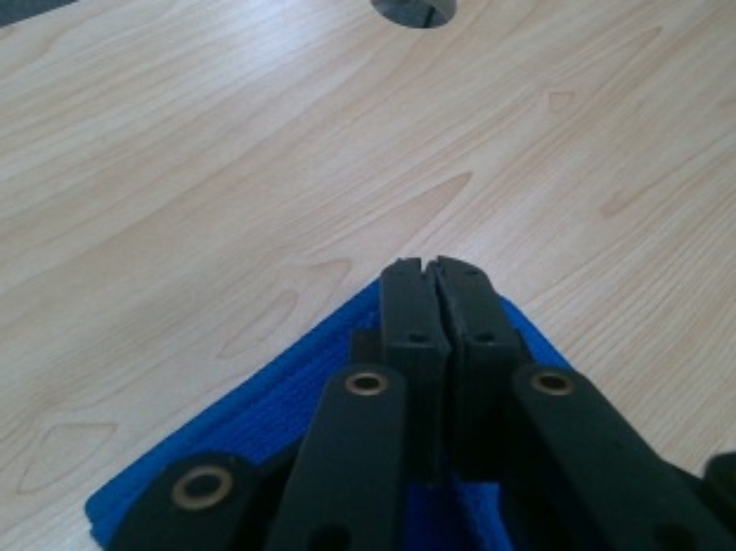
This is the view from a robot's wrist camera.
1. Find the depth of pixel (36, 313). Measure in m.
0.179
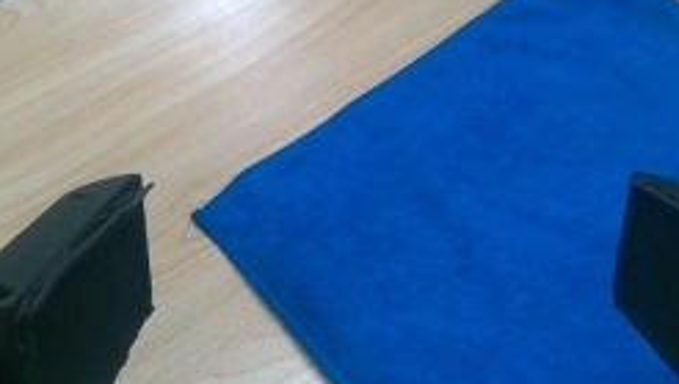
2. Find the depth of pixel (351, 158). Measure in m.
0.269
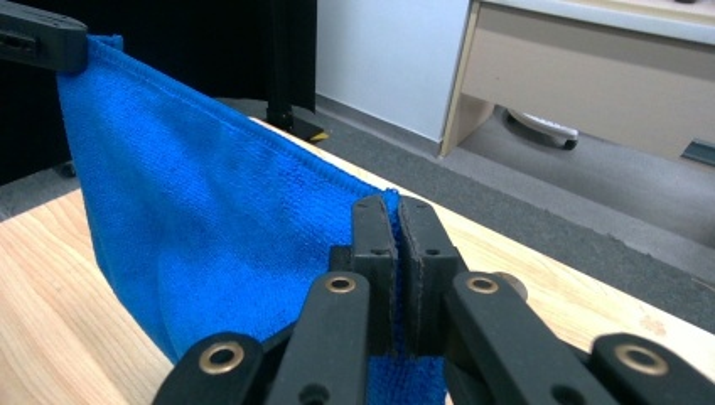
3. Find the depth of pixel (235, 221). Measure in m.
0.163
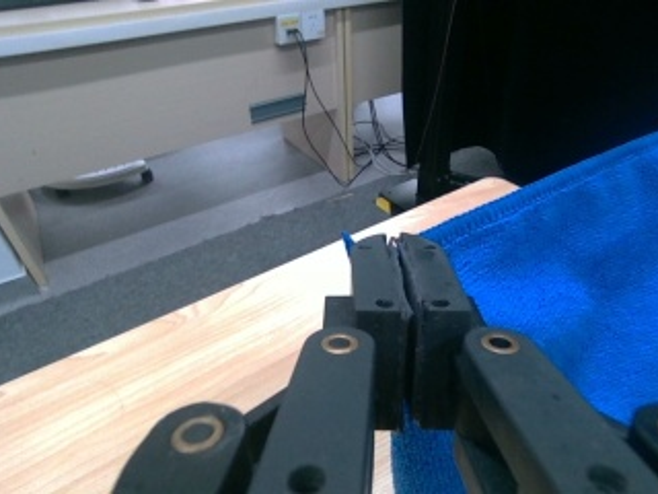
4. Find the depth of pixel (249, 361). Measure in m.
0.430
